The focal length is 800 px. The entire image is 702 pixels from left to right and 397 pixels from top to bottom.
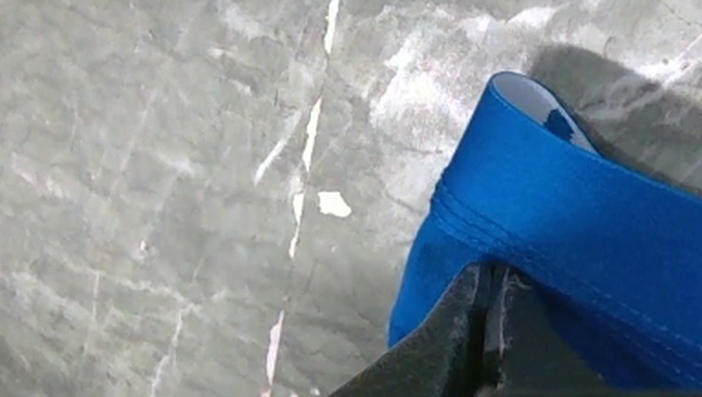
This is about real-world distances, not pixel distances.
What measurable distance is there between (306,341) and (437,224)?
2.61 inches

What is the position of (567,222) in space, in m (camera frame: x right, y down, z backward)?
(0.036, 0.004, -0.128)

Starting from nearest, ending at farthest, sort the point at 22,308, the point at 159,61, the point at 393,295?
the point at 393,295 < the point at 159,61 < the point at 22,308

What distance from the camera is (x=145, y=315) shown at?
0.242m

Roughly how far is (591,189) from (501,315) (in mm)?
27

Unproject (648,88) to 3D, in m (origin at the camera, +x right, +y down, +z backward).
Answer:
(0.048, -0.018, -0.123)

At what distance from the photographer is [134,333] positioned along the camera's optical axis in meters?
0.249

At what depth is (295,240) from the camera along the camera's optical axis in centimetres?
19.1

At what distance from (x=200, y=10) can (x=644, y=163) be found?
0.347 ft

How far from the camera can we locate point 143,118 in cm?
21.1

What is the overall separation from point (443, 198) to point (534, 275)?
0.022 m

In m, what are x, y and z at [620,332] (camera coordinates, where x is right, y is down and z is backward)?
(0.045, 0.023, -0.128)

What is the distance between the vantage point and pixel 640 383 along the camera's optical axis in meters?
0.128

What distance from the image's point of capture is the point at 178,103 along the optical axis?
0.201 metres

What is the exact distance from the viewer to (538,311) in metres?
0.117

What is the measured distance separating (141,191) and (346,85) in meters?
0.081

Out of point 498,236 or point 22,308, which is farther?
point 22,308

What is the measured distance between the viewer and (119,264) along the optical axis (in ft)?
0.791

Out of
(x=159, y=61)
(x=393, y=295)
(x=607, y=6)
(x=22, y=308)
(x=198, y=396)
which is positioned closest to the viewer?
(x=607, y=6)

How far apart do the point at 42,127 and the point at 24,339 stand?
8.8cm

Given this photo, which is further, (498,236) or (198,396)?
(198,396)

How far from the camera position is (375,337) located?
0.185 m

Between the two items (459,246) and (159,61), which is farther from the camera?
(159,61)
